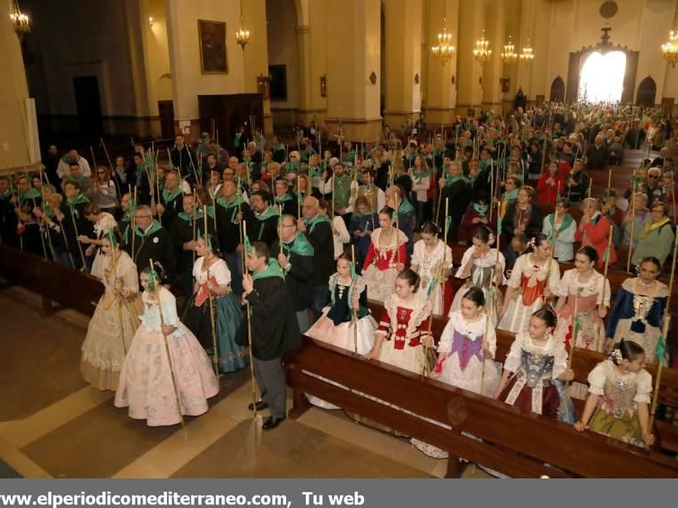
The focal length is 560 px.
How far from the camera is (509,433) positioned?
4.09 meters

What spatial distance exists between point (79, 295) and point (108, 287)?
1.60m

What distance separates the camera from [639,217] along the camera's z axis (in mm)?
7977

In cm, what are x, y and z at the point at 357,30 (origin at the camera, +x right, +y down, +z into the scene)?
(60, -728, 1807)

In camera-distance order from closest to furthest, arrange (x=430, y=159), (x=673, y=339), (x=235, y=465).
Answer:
(x=235, y=465) < (x=673, y=339) < (x=430, y=159)

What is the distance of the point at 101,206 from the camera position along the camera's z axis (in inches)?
399

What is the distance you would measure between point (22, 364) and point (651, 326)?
7098 millimetres

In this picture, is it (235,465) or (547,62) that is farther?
(547,62)

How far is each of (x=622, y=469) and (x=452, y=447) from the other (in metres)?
1.28

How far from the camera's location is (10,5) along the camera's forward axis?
39.2ft

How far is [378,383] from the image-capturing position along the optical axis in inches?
189

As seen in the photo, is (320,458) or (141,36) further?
(141,36)

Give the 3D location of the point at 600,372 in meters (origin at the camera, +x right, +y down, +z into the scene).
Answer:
(1.94, 0.88, 4.14)

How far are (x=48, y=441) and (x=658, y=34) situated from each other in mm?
40737

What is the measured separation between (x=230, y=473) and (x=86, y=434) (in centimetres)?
163

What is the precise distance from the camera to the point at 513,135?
54.4ft

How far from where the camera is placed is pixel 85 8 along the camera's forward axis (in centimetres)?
2147

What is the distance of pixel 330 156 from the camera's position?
1270 cm

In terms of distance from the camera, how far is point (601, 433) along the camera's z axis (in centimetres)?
414

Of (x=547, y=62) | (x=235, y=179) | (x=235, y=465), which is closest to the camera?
(x=235, y=465)

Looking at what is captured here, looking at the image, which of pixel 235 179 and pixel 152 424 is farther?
pixel 235 179

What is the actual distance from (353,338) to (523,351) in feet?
5.80

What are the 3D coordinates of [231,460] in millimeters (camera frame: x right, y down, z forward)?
(-960, 1848, 4978)
